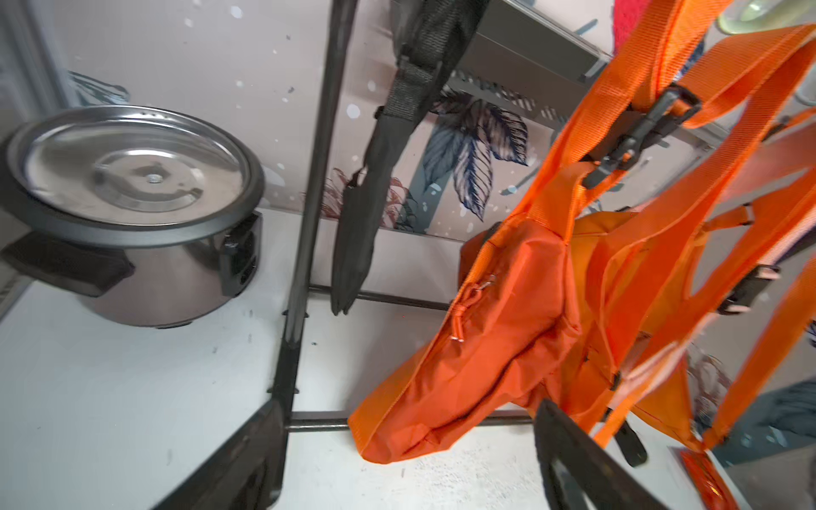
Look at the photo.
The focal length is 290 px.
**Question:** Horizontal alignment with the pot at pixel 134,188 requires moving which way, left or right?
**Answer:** That's left.

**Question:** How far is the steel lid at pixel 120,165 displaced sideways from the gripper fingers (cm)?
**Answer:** Estimate: 29.3cm to the left.

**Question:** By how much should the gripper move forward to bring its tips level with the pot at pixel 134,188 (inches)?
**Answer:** Around 8.4in to go.

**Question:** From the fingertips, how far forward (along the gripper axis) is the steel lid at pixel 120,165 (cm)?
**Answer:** 23.7cm from the fingertips.

